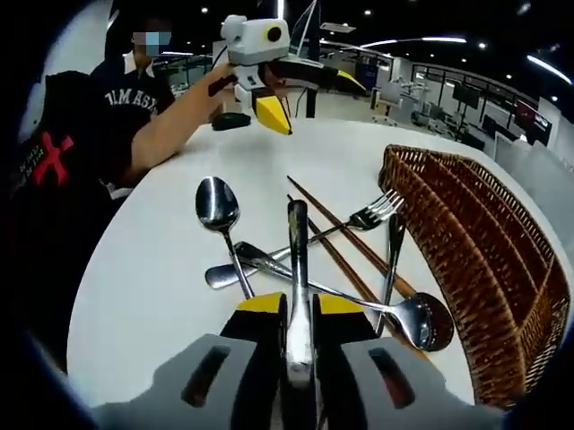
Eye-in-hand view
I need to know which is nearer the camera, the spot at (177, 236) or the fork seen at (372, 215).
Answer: the spot at (177, 236)
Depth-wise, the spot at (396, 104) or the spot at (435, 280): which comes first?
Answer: the spot at (435, 280)
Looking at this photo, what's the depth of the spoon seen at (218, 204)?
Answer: 0.170 m
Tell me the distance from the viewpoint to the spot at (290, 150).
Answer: 0.314 m
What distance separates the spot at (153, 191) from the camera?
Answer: 0.216 m
